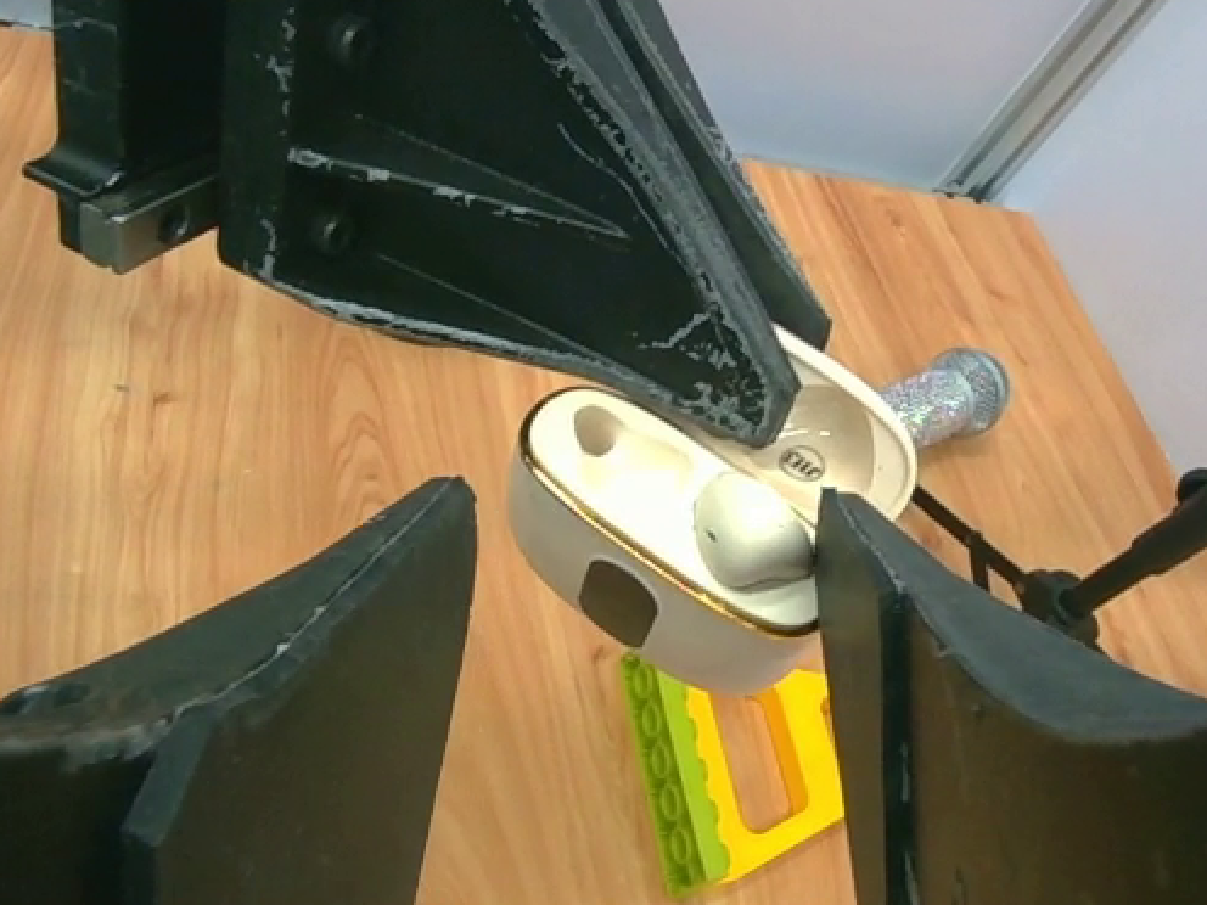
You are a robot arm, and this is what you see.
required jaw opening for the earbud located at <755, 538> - 15 millimeters
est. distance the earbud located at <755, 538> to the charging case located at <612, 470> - 23 millimeters
